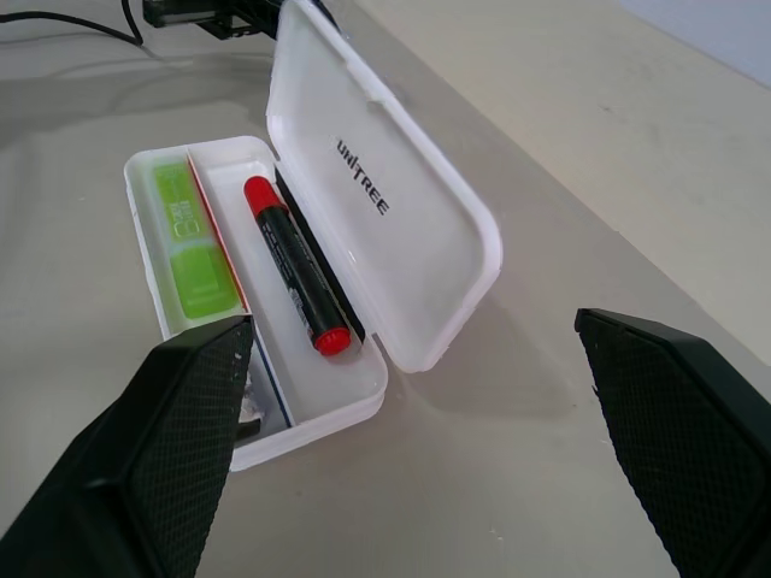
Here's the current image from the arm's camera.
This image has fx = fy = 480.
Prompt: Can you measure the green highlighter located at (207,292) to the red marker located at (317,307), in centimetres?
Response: 5.4 cm

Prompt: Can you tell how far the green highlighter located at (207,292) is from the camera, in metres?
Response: 0.227 m

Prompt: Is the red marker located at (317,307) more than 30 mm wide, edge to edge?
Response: no

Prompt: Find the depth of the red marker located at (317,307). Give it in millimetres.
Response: 225 mm

